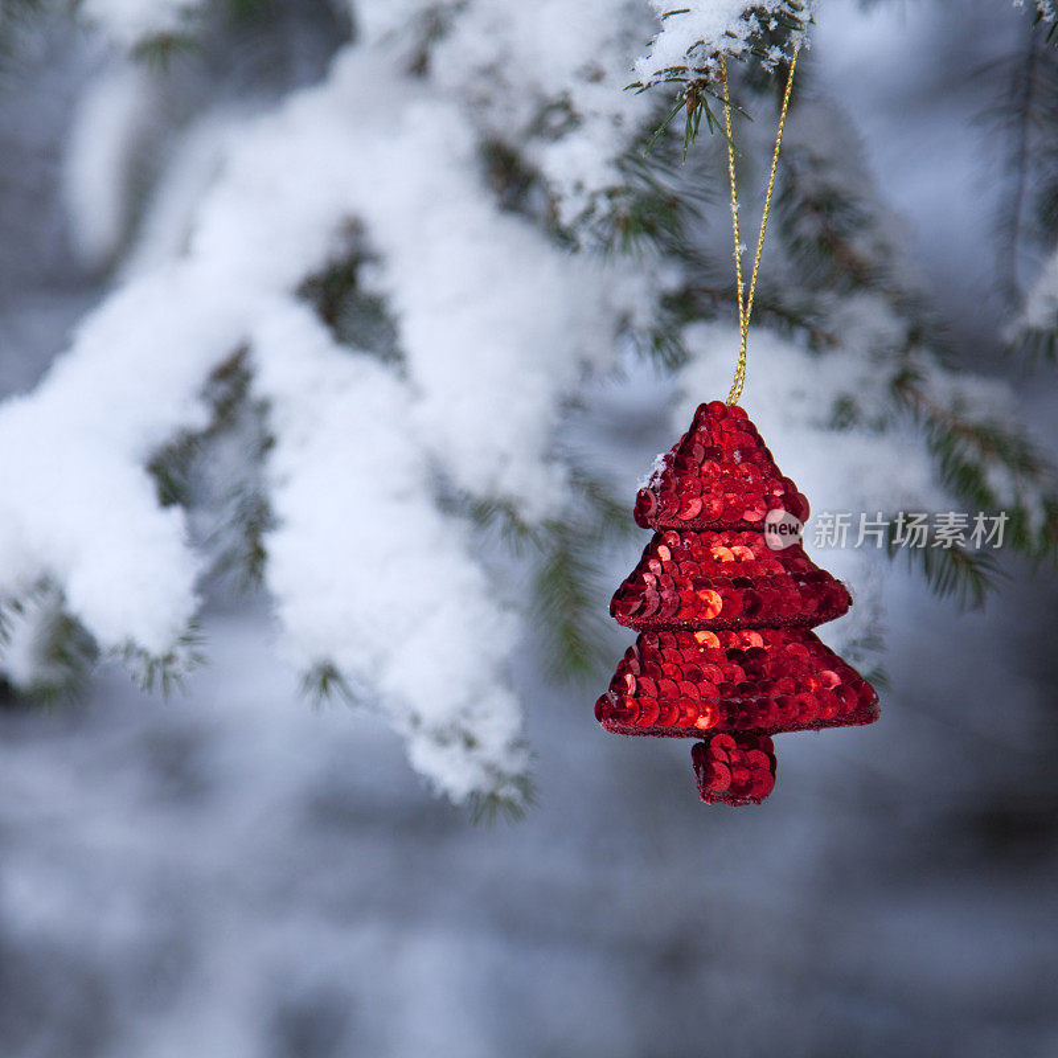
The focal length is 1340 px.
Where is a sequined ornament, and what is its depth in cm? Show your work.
Position in the image: (726, 615)
Opposite edges: (706, 405), (746, 802)
Size in the image = sqrt((746 - 706)^2 + (802 - 405)^2) = 399 px
Real size ≈ 7.8 cm
Distance = focal length * real size / size in the image = 1340 * 7.8 / 399 = 26.2 cm
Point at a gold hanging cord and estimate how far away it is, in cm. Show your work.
Position in the image: (765, 222)
Opposite edges: (733, 402), (794, 53)
Size in the image = sqrt((794 - 733)^2 + (402 - 53)^2) = 354 px
Real size ≈ 7.4 cm
Distance = focal length * real size / size in the image = 1340 * 7.4 / 354 = 28.0 cm
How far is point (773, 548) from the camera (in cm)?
26.3
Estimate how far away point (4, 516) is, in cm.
28.5
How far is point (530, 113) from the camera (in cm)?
30.9
